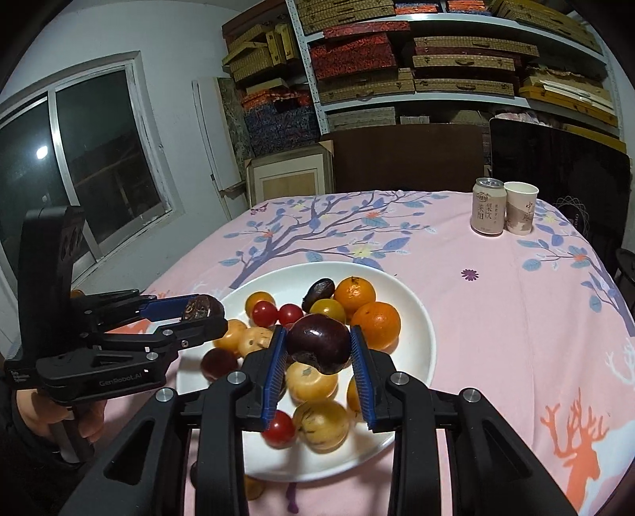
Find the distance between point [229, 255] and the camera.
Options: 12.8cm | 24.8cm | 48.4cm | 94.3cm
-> 48.4cm
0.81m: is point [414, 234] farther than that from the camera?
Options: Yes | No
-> No
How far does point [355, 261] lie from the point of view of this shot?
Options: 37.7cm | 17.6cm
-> 37.7cm
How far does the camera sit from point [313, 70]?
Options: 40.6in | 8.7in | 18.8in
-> 40.6in
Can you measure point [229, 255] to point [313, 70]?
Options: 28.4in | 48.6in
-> 48.6in
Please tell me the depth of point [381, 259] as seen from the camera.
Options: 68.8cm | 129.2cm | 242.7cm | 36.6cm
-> 36.6cm
